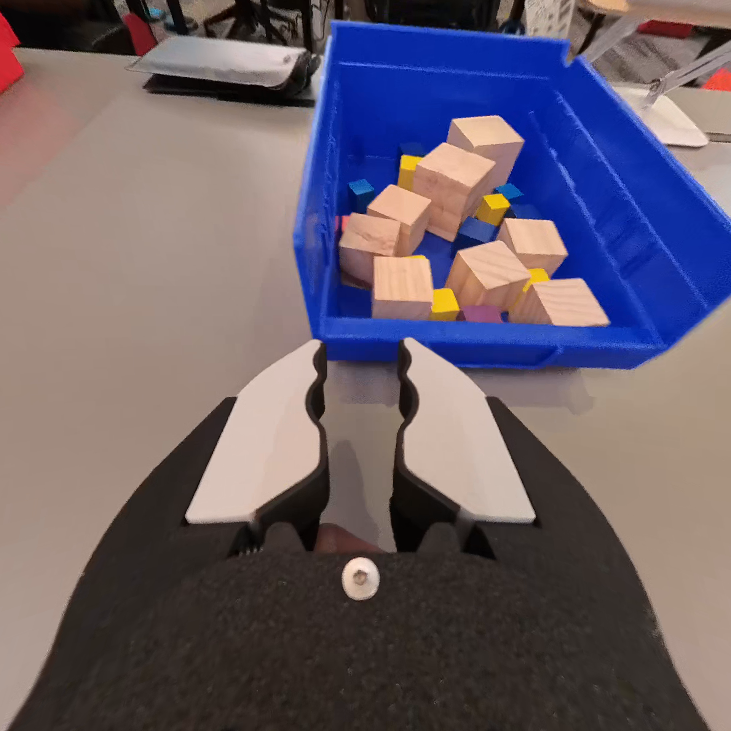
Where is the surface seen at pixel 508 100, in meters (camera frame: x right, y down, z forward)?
(0.142, -0.263, 0.304)

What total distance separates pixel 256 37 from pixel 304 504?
316.3 cm

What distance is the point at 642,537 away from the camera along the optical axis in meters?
0.17

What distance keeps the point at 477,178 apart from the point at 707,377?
229mm

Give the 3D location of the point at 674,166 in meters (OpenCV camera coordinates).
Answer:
(0.181, -0.117, 0.180)

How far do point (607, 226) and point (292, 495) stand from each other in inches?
10.66

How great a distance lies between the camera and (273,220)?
289 mm

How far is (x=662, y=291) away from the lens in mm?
180

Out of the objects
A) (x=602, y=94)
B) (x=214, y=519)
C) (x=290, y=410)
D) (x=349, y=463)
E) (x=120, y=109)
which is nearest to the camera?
(x=214, y=519)

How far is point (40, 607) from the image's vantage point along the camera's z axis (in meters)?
0.14

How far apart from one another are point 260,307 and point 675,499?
0.986ft

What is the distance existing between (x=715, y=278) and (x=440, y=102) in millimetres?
290

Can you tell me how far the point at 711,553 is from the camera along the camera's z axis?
171 millimetres

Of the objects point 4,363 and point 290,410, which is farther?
point 4,363

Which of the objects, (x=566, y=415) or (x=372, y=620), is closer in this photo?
(x=372, y=620)

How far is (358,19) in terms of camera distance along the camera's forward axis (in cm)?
157.2

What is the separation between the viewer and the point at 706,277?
161 mm

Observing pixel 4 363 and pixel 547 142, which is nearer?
pixel 4 363

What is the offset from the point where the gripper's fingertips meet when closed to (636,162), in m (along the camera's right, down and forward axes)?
(0.179, -0.124, 0.058)

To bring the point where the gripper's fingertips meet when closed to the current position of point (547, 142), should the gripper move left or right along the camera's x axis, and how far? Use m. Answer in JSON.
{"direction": "right", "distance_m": 0.169}

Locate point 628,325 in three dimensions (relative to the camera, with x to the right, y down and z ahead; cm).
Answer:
(16.7, -2.5, 19.5)

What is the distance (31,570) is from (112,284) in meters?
0.19

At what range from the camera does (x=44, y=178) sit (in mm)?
303

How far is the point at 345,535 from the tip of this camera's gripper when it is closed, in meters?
0.10

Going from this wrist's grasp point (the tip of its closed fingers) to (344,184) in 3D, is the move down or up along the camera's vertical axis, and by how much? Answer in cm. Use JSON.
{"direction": "up", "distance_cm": 16.1}

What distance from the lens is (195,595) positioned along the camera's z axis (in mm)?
47

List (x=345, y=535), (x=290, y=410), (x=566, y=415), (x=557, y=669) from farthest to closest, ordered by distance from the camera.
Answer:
(x=566, y=415) → (x=345, y=535) → (x=290, y=410) → (x=557, y=669)
